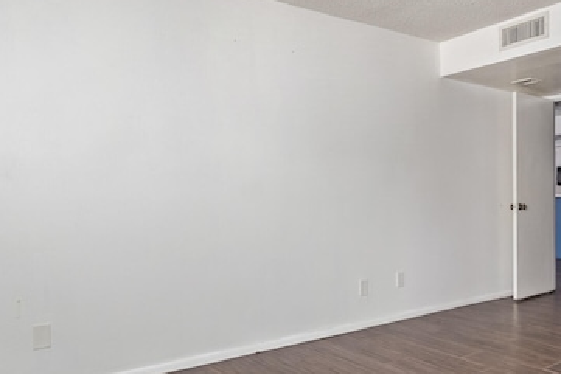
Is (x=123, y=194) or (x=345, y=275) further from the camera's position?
(x=345, y=275)

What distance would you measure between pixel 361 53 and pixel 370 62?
0.38 feet

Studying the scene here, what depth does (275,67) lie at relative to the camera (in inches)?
138

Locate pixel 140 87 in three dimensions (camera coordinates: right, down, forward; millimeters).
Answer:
(-833, -591, 2981)

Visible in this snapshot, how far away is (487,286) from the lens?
4734mm

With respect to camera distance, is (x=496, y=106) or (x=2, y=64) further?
(x=496, y=106)

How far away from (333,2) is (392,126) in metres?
1.14

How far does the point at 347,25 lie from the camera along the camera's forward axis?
3.89 meters

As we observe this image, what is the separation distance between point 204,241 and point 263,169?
0.66 m

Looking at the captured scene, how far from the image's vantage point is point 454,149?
14.9 feet

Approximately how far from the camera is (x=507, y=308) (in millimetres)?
4380

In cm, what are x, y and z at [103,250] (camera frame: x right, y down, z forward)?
(-102, 37, 283)

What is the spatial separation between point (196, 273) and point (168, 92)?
1159 millimetres

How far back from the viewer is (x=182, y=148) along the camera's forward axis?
10.2 ft

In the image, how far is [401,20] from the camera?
12.8ft

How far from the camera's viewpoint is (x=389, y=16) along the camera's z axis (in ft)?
12.5

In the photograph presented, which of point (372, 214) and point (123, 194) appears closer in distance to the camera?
point (123, 194)

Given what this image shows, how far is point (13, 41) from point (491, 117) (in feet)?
13.7

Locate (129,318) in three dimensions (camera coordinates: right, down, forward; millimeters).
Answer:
(-891, 791, 2883)

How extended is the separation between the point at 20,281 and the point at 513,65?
157 inches

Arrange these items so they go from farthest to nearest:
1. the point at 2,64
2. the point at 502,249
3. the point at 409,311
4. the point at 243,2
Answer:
1. the point at 502,249
2. the point at 409,311
3. the point at 243,2
4. the point at 2,64

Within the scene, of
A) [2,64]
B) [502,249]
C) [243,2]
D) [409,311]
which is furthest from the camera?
[502,249]

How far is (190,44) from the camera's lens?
10.4 feet
